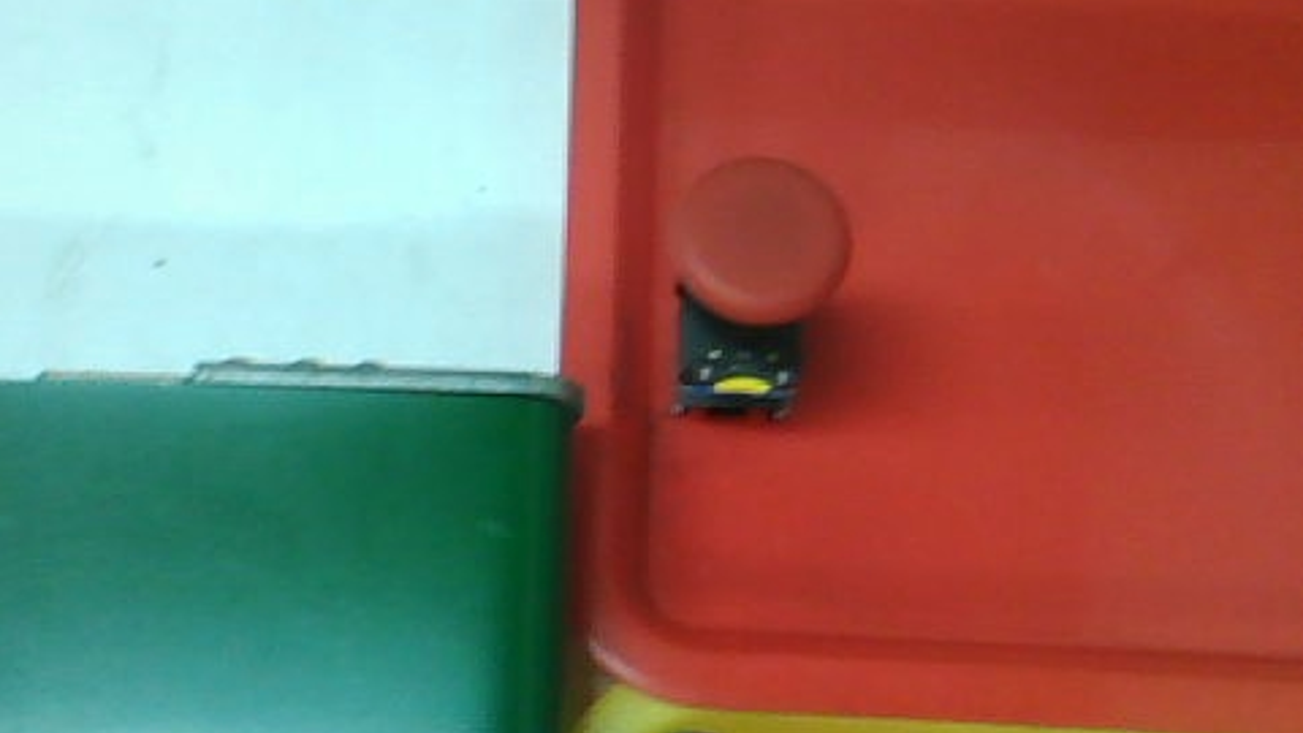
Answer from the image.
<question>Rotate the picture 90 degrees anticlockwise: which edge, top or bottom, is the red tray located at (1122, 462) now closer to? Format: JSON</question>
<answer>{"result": "top"}</answer>
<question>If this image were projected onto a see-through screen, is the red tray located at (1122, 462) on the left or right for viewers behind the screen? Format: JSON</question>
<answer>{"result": "left"}</answer>
